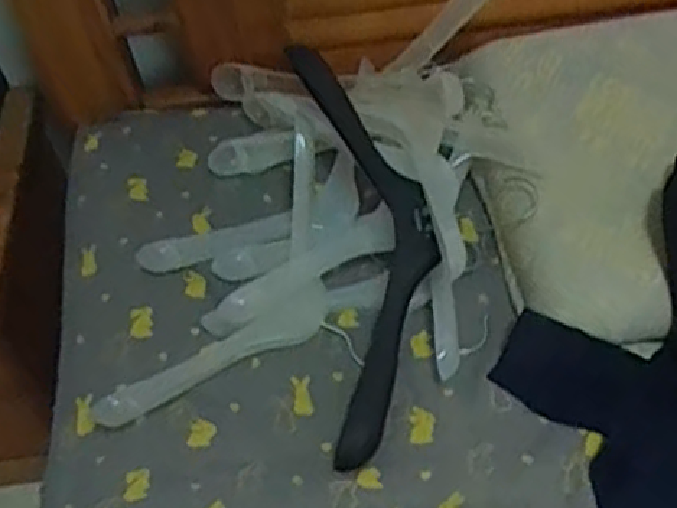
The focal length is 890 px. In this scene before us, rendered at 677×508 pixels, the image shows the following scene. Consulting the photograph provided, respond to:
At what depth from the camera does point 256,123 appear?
1074 mm

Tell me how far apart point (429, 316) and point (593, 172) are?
23.1 centimetres

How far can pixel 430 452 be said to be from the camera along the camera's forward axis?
84.3 cm

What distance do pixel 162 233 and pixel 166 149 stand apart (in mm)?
108

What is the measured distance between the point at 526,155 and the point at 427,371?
0.26m

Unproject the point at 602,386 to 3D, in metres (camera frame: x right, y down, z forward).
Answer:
(0.256, 0.128, 0.856)

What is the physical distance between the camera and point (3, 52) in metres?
1.31

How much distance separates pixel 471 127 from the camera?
992 millimetres

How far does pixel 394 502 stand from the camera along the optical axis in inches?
31.99

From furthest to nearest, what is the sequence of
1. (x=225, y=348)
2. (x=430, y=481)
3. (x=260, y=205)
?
(x=260, y=205) > (x=225, y=348) > (x=430, y=481)

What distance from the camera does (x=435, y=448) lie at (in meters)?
0.84

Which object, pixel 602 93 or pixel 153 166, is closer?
pixel 602 93

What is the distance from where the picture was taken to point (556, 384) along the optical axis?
2.838ft

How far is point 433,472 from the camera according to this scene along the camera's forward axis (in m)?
0.83

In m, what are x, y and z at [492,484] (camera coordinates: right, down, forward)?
(0.142, 0.212, 0.816)

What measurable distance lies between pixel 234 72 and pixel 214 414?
1.398ft

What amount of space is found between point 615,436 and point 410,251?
0.27 metres

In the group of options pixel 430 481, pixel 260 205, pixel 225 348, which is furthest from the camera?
pixel 260 205

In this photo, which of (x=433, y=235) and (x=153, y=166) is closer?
(x=433, y=235)

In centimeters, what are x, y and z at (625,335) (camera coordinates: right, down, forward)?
(28.1, 8.0, 86.2)

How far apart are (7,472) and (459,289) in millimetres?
984

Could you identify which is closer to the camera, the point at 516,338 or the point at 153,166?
the point at 516,338

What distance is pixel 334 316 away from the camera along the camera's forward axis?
927 millimetres
